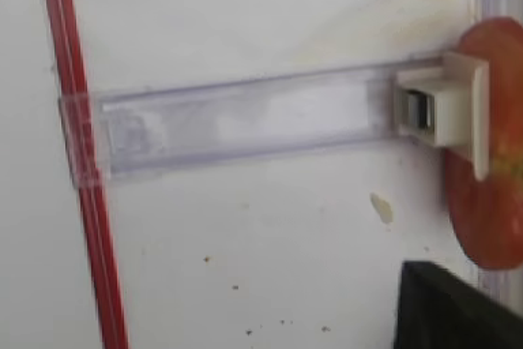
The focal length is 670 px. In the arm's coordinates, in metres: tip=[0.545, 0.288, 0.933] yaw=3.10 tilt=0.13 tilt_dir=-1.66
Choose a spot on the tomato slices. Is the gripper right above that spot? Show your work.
Tomato slices: pixel (496, 150)
Going straight down, the gripper lands at: (182, 130)
Gap right in the picture ~ 0.105 m
Gap up in the picture ~ 0.003 m
Picture right, in the arm's axes = (cos(yaw), sin(yaw)) = (cos(3.10), sin(3.10)) = (-0.999, 0.042)
Picture up, in the arm's axes = (-sin(yaw), cos(yaw)) = (-0.042, -0.999)
Move = gap right * picture right + gap up * picture up = 0.105 * (-0.999, 0.042) + 0.003 * (-0.042, -0.999) = (-0.105, 0.001) m
New position = tip + move = (0.545, 0.288) + (-0.105, 0.001) = (0.440, 0.289) m
Distance to move = sqrt((-0.105)**2 + 0.001**2) = 0.105 m
Lined up (within 0.02 m)? 0.105 >= 0.02, so no
